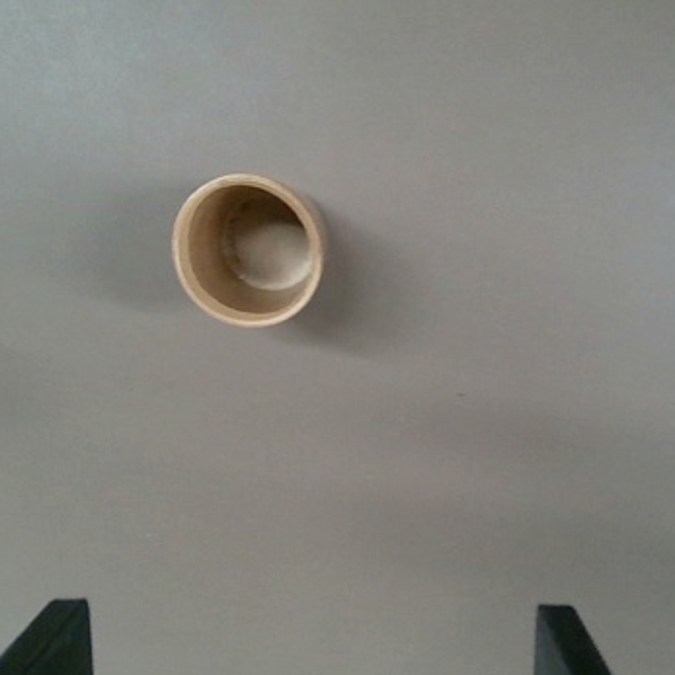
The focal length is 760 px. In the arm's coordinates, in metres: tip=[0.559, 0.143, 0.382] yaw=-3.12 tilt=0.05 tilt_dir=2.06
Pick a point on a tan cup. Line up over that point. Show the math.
Tan cup: at (246, 237)
Going straight down, the gripper lands at: (339, 343)
Gap right in the picture ≈ -0.062 m
Gap up in the picture ≈ 0.077 m
Picture right, in the arm's axes = (cos(yaw), sin(yaw)) = (cos(-3.12), sin(-3.12)) = (-1.000, -0.022)
Picture up, in the arm's axes = (-sin(yaw), cos(yaw)) = (0.022, -1.000)
Move = gap right × picture right + gap up × picture up = -0.062 × (-1.000, -0.022) + 0.077 × (0.022, -1.000) = (0.064, -0.076) m
Target = tip + move = (0.559, 0.143) + (0.064, -0.076) = (0.623, 0.067) m
Length of the move = √(0.064² + (-0.076)²) = 0.099 m
Lined up to begin with (within 0.02 m)? 0.099 ≥ 0.02, so no
